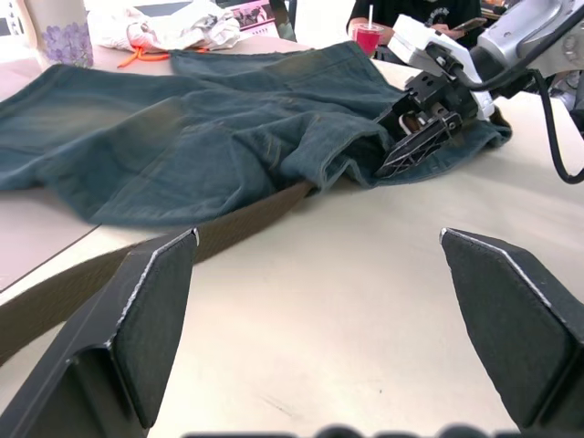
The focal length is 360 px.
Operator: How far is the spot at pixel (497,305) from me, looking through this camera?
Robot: 7.7 centimetres, roughly.
